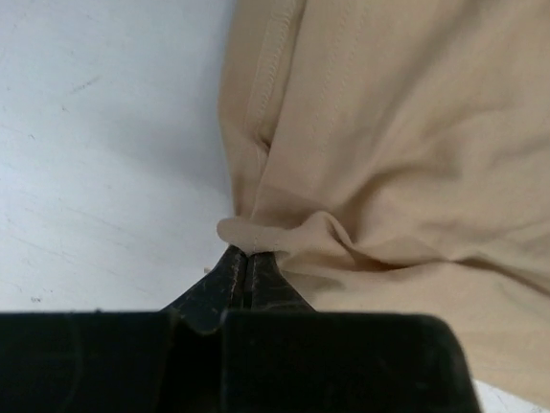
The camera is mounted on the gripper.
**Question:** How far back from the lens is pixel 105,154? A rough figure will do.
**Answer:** 18 centimetres

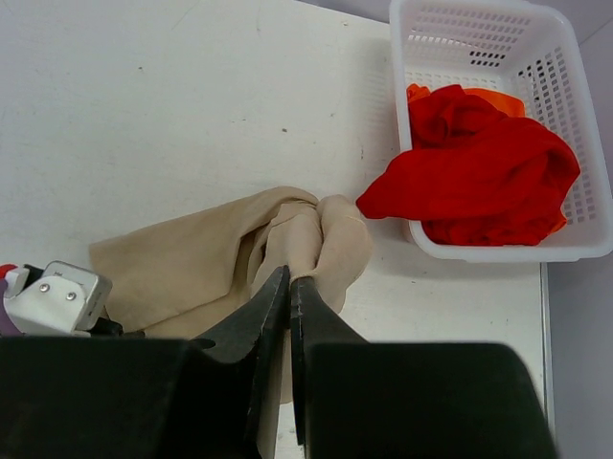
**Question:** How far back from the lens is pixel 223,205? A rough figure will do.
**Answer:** 47 centimetres

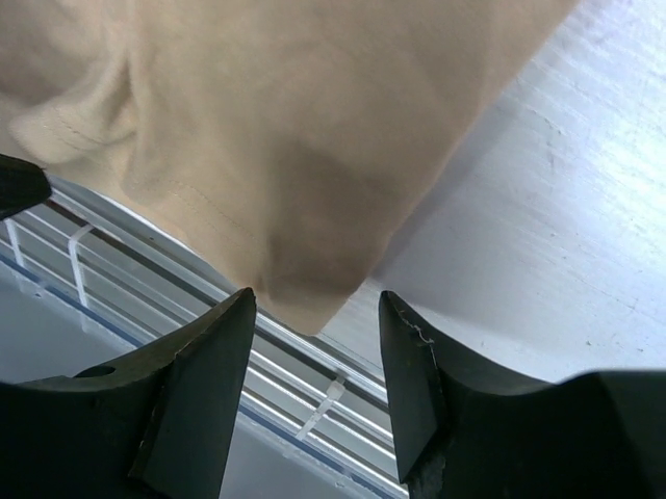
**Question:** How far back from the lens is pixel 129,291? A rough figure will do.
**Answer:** 24 centimetres

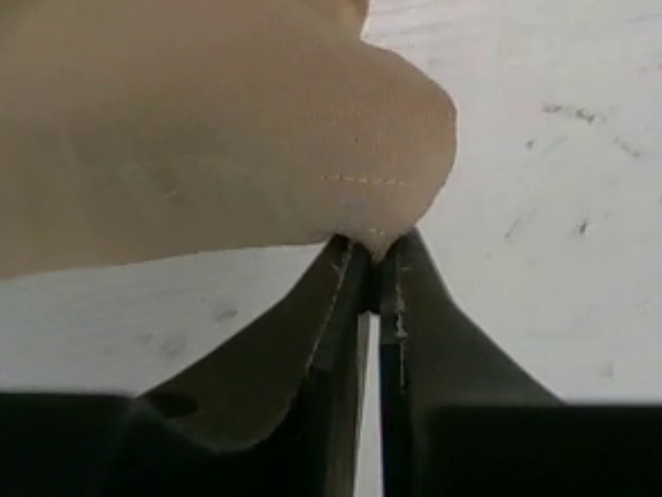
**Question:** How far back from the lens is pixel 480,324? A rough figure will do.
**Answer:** 25 centimetres

